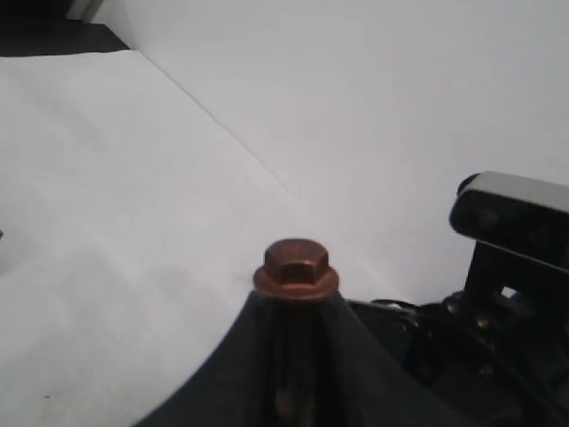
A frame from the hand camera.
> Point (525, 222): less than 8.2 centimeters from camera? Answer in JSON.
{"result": false}
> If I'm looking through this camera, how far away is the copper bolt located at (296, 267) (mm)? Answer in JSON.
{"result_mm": 107}
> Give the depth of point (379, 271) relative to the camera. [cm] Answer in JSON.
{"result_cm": 66.9}
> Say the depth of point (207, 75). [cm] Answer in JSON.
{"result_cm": 65.3}
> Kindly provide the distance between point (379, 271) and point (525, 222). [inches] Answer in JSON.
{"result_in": 19.5}
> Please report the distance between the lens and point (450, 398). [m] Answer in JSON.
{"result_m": 0.179}
